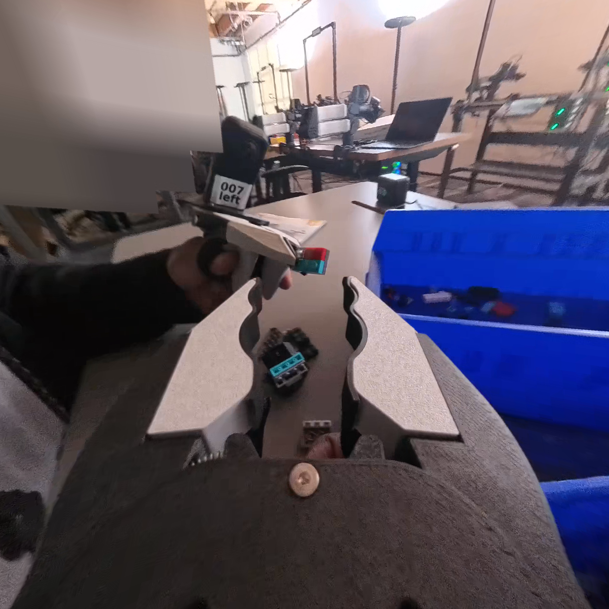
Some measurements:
How far into the scene is the spot at pixel (525, 269), counting from the camera (millimeters)? Tell me briefly.

About 312 millimetres from the camera.

What's the distance to the spot at pixel (407, 402) from the camera position (millimeters)? Answer in a sentence.

I'd estimate 71 millimetres.

Range to the spot at pixel (376, 32) (millimeters)? Answer in a sentence.

I'd say 3746 millimetres.

Report the depth value at the spot at pixel (260, 505). (Unit: millimeters) Tell me briefly.

47 millimetres or so.

